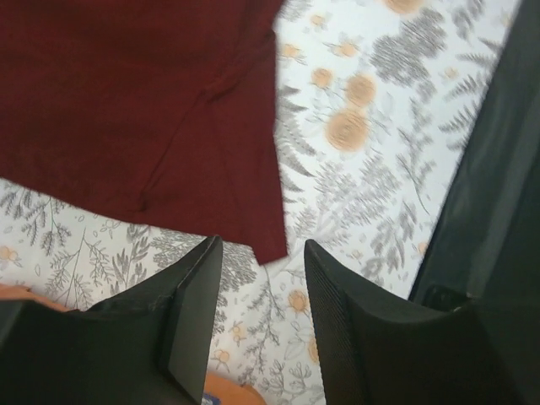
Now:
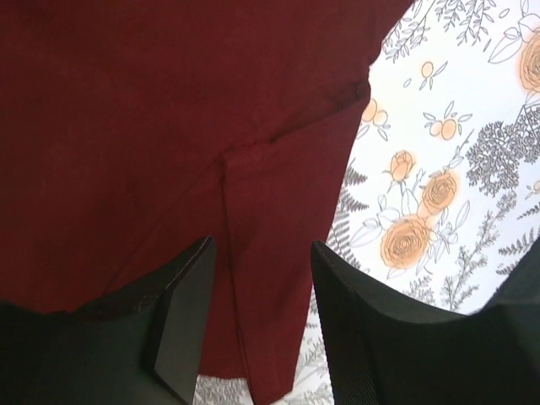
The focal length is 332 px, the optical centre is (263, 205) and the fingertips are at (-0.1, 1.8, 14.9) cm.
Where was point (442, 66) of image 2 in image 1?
[326, 15]
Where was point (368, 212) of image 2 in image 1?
[307, 111]
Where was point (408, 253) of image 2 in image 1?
[352, 138]
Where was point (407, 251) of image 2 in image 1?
[350, 137]
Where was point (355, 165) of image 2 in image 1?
[288, 83]
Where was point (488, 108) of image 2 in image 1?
[372, 29]
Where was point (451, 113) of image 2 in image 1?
[345, 39]
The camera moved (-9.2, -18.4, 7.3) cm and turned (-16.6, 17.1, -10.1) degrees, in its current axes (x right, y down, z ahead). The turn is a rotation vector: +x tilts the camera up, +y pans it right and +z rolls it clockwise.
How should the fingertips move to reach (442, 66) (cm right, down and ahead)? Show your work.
Same point in image 1: (326, 15)
Lens distortion: small
Without the rotation = (326, 15) rotated by (16.6, -17.1, 10.1) degrees = (278, -124)
Parallax in y = -124 − 66 = -190 px
Pixels from centre = -124 − 205 = -329 px
Depth = (focal length × move down − pixels from centre × move ahead) / parallax = (332 × (-18.4) − (-329) × 7.3) / (-190) = (-6108.8 − (-2401.7)) / (-190) = -3707.1 / (-190) = 19.5 cm
Right of the camera ≈ 10.7 cm
Down from the camera ≈ -8.3 cm
Offset = (right, down, depth) − fingertips = (10.7, -8.3, 19.5) − (-0.1, 1.8, 14.9) = (10.8, -10.1, 4.6) cm
If I closed now, would that point be between the fingertips? no
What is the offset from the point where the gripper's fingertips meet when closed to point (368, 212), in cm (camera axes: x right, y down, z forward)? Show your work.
Same point in image 1: (307, 111)
Lens distortion: small
Without the rotation = (307, 111) rotated by (16.6, -17.1, 10.1) degrees = (234, -4)
Parallax in y = -4 − 212 = -216 px
Pixels from centre = -4 − 205 = -209 px
Depth = (focal length × move down − pixels from centre × move ahead) / parallax = (332 × (-18.4) − (-209) × 7.3) / (-216) = (-6108.8 − (-1525.7)) / (-216) = -4583.1 / (-216) = 21.2 cm
Right of the camera = (x − centre x) × depth / focal length = (368 − 263) × 21.2 / 332 = 6.7 cm
Down from the camera = (y − centre y) × depth / focal length = (212 − 205) × 21.2 / 332 = 0.4 cm
Offset = (right, down, depth) − fingertips = (6.7, 0.4, 21.2) − (-0.1, 1.8, 14.9) = (6.8, -1.4, 6.3) cm
If I closed now, would that point be between the fingertips? no
